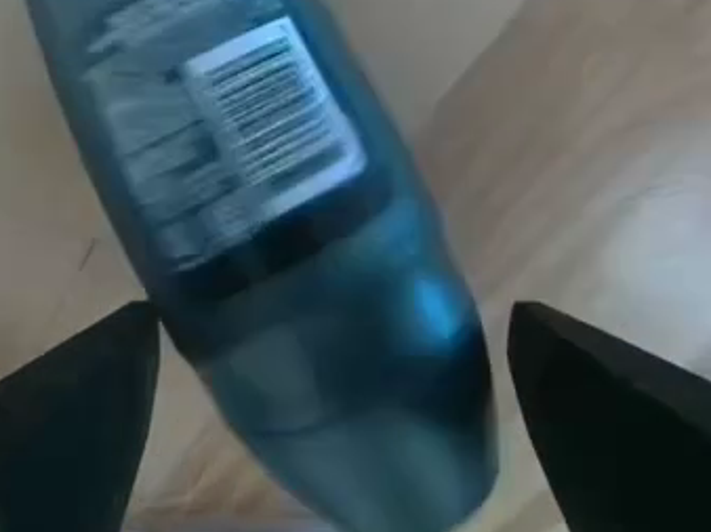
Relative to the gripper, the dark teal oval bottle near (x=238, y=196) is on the left.
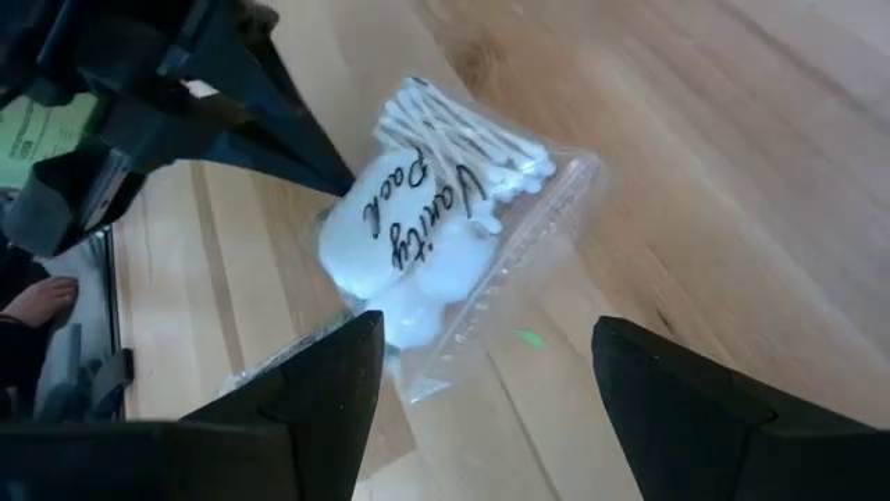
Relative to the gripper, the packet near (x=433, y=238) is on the left.
